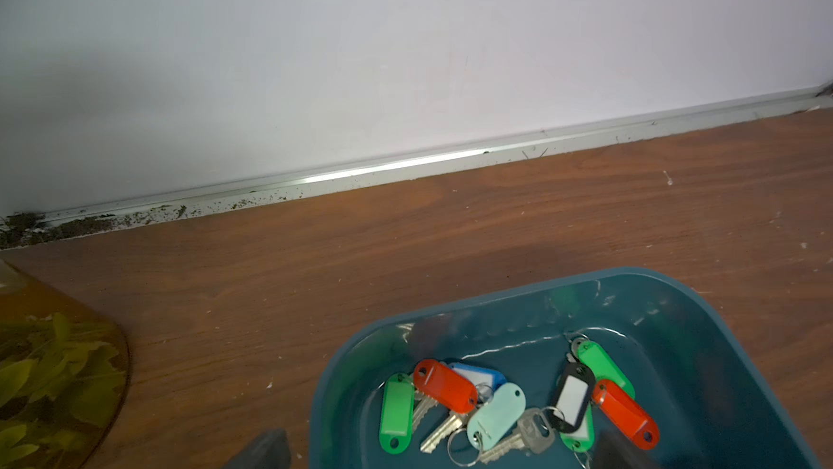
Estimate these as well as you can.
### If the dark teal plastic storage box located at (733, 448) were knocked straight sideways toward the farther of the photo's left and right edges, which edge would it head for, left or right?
left

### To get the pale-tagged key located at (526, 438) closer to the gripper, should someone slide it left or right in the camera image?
left

